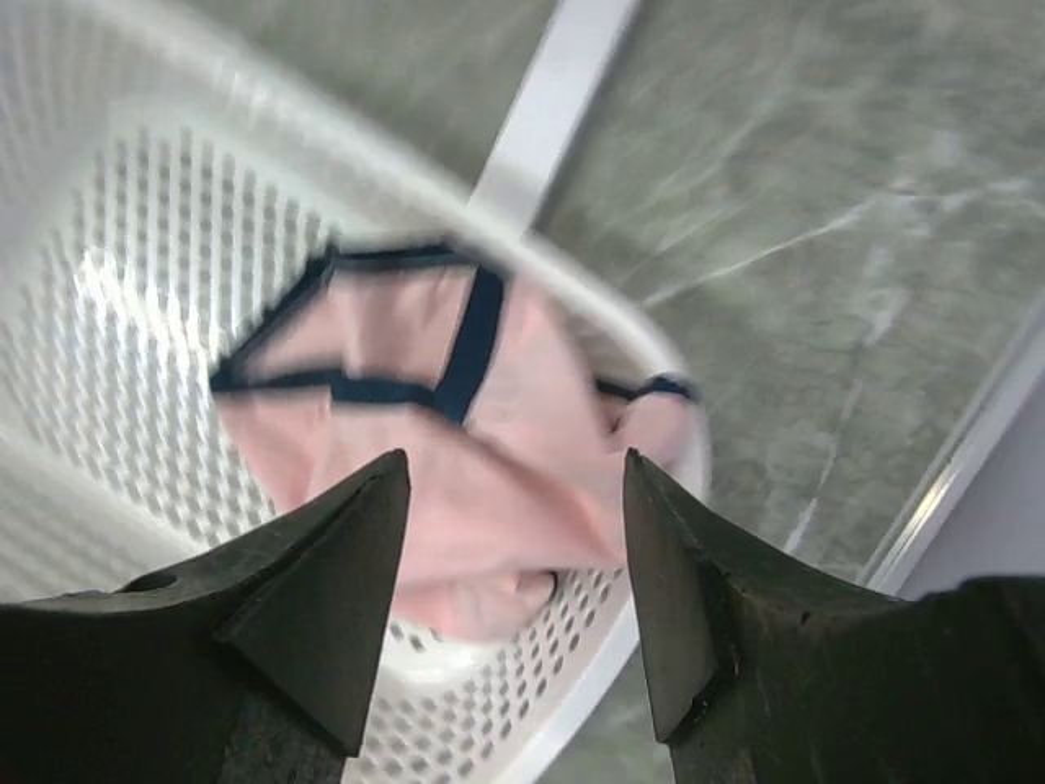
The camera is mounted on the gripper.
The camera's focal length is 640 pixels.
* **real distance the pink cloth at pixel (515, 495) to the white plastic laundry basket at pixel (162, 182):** 9.4 inches
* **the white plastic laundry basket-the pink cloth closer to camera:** the pink cloth
